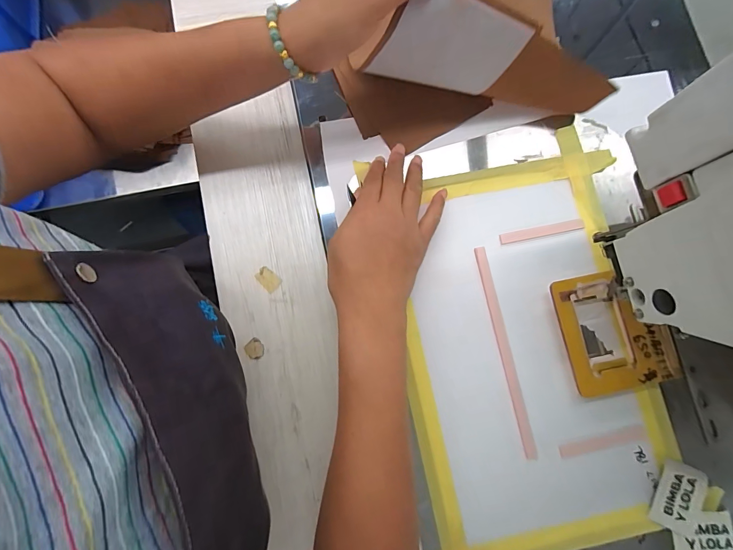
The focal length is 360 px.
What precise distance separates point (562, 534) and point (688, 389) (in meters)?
0.170

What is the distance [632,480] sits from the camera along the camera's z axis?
1.077 feet

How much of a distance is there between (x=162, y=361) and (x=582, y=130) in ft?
1.431

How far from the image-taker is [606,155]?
14.63 inches

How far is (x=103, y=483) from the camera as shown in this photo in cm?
17.1

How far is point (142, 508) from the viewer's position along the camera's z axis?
0.598ft

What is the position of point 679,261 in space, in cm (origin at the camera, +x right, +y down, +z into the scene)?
(19.8, -0.8, 22.8)

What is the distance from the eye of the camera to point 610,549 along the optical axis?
1.039ft

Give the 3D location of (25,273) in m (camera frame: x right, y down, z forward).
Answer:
(-0.174, -0.001, 0.183)

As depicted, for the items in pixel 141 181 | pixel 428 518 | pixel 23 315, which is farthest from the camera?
pixel 141 181

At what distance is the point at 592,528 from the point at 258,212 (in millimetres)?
432

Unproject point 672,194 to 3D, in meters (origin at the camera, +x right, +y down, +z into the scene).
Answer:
(0.189, -0.050, 0.222)

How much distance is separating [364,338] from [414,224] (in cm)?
10.8

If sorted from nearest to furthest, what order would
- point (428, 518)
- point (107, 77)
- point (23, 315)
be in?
point (23, 315) < point (107, 77) < point (428, 518)

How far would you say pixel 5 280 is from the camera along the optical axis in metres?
0.175

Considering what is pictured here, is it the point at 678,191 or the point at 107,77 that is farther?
the point at 107,77

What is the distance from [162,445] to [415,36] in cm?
33.8

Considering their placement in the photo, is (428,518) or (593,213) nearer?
(428,518)

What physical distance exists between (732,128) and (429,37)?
215mm

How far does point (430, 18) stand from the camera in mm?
283

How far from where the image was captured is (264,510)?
0.853 ft

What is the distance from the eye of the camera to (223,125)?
1.259 feet
